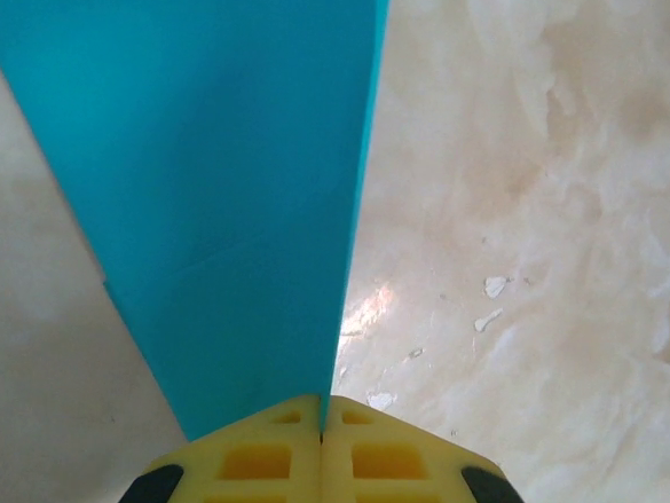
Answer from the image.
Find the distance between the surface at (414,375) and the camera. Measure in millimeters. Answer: about 124 mm
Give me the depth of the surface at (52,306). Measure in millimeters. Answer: about 87 mm
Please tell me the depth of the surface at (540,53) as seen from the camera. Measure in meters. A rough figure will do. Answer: about 0.13 m
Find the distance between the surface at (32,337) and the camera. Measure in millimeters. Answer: about 86 mm
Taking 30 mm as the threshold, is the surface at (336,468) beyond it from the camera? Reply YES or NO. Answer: YES
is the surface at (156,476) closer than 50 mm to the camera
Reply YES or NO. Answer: NO
